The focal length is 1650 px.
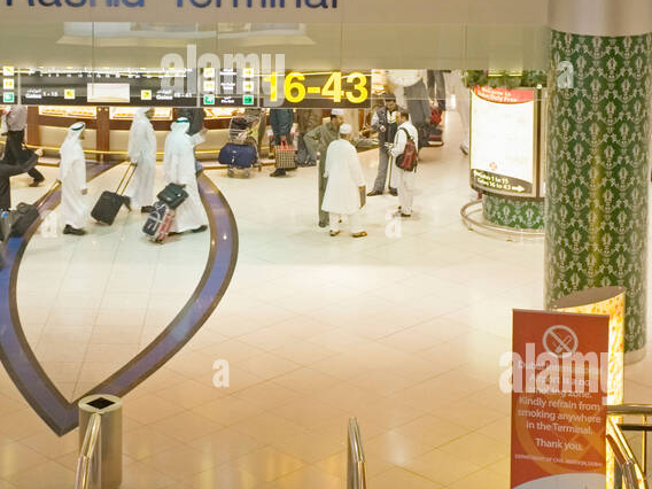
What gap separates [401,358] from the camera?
12.7m

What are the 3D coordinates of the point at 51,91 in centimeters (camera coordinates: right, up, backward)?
(-231, 128, -1374)

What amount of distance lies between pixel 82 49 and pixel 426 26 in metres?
2.85

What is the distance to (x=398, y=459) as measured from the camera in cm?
1076

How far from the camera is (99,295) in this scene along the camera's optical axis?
14283 mm

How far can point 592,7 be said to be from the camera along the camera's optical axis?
12.5 m

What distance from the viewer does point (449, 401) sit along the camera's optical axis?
1183cm

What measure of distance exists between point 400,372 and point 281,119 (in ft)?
25.0

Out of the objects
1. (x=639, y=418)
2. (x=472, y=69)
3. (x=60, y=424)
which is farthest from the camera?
(x=472, y=69)

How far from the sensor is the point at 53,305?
1393cm

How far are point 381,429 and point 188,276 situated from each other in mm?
4055

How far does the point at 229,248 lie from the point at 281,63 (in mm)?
2843

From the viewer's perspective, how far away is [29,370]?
12.3 meters

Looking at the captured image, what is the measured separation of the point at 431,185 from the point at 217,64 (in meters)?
5.61

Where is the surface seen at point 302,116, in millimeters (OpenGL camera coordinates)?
(-290, 1582, -20414)

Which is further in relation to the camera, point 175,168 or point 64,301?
point 175,168

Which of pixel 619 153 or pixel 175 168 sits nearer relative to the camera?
pixel 619 153

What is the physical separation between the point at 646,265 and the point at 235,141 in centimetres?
702

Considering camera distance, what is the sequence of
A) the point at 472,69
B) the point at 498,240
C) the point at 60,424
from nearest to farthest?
the point at 60,424 → the point at 472,69 → the point at 498,240

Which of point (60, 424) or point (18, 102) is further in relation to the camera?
point (18, 102)

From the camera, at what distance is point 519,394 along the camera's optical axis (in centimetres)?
954

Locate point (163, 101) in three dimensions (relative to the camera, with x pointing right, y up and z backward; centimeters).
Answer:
(-136, 120, -1381)

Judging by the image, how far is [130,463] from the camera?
1064 centimetres
